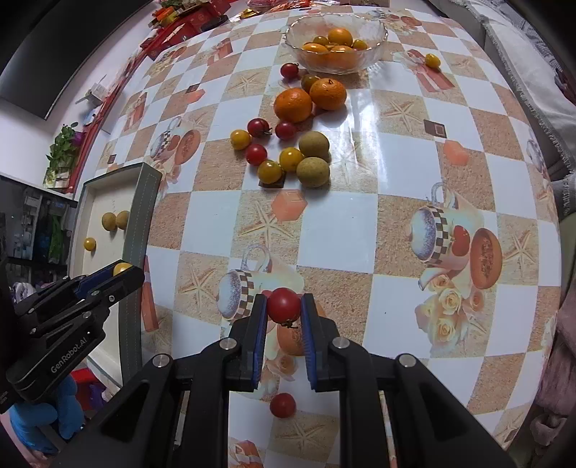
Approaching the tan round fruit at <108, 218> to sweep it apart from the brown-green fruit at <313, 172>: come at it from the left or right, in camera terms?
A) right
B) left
A
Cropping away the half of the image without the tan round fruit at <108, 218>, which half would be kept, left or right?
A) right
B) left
B
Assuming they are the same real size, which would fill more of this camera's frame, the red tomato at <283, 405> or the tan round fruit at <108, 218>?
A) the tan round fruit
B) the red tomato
B
